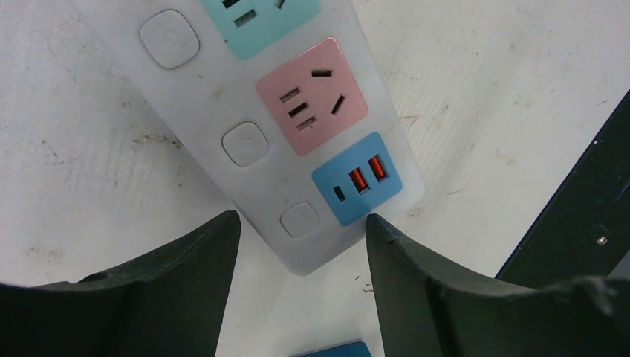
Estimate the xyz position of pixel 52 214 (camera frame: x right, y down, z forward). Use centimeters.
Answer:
(-11.5, 1.4, 13.9)

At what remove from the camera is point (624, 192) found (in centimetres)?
25.1

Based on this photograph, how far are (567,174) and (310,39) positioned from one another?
21.9 cm

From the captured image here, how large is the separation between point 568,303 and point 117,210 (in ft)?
0.534

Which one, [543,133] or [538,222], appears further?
[538,222]

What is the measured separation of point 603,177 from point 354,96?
0.767 feet

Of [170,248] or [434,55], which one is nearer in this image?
[170,248]

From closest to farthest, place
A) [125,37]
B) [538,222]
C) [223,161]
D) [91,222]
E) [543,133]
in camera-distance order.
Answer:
[125,37] → [223,161] → [91,222] → [543,133] → [538,222]

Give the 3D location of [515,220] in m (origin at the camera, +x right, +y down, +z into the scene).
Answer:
(0.147, 0.027, 0.231)

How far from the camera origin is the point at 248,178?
0.410 ft

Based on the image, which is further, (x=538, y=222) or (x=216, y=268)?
(x=538, y=222)

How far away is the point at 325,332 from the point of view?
0.730 feet

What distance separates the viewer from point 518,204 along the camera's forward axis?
0.735 feet

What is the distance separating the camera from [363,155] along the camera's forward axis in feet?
0.441

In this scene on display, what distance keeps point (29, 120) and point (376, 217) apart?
0.464ft

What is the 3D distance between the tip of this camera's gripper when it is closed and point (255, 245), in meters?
0.042

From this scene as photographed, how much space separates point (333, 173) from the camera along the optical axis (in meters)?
0.134

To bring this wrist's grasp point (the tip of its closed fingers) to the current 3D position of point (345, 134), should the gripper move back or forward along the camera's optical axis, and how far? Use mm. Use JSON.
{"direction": "back", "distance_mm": 21}

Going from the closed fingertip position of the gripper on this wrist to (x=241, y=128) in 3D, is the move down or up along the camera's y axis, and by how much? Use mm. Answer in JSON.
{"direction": "up", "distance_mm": 36}

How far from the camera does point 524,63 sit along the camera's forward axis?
0.177 m

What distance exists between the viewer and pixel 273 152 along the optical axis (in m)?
0.123

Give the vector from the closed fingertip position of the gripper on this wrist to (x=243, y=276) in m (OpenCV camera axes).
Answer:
(-0.035, 0.036, 0.033)

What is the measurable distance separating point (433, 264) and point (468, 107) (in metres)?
0.124

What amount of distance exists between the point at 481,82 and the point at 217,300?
0.170m

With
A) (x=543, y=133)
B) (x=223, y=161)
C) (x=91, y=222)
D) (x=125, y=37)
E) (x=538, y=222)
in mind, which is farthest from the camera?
(x=538, y=222)

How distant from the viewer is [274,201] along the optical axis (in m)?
0.132

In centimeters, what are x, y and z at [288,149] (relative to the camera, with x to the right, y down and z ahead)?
(-0.9, -1.3, 12.4)
